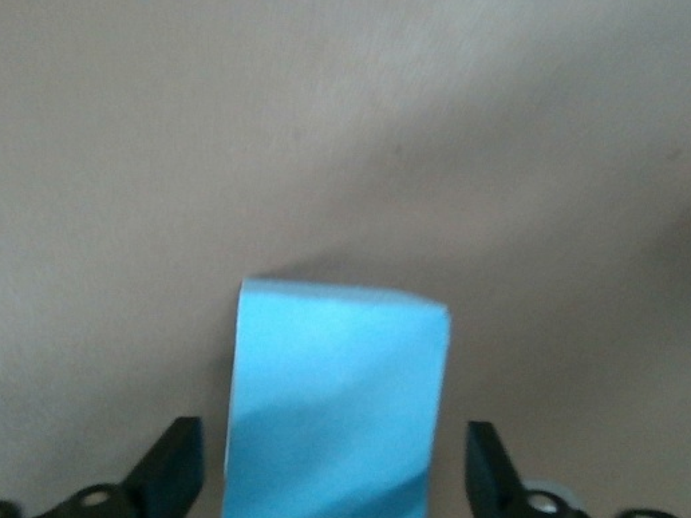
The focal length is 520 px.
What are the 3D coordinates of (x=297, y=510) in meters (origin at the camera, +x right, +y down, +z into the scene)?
(-0.014, 0.075, 0.155)

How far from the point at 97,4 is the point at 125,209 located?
0.232ft

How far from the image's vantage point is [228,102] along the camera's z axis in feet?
0.628

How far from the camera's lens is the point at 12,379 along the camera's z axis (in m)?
0.176

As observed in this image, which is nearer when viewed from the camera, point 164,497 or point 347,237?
point 164,497

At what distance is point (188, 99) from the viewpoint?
187mm

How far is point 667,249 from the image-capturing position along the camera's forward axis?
8.93 inches

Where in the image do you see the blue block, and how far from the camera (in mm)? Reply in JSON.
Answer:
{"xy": [335, 403], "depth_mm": 156}

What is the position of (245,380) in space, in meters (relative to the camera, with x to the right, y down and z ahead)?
(-0.029, 0.036, 0.153)

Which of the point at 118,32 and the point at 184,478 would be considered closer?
the point at 184,478

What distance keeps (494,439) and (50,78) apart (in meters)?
0.182

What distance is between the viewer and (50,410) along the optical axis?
178mm

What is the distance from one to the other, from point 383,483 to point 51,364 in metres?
0.118

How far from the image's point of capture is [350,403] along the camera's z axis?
157 mm

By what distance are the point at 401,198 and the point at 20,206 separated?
0.438 feet

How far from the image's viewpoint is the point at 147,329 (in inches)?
7.35

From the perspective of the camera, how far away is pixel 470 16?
21.0 cm

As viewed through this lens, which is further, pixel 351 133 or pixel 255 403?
pixel 351 133
